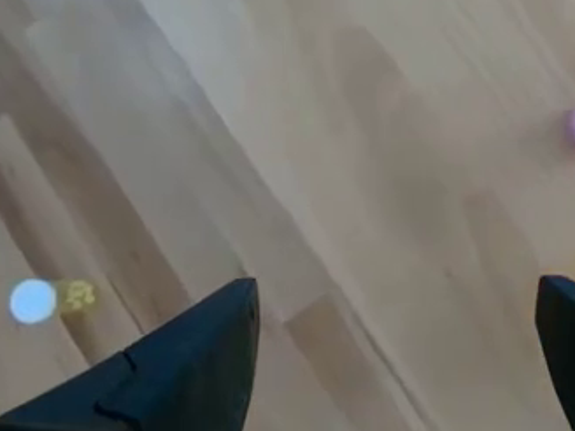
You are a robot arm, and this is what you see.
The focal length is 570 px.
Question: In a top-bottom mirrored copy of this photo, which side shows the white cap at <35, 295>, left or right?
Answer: left

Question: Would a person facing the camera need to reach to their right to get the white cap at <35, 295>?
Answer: yes

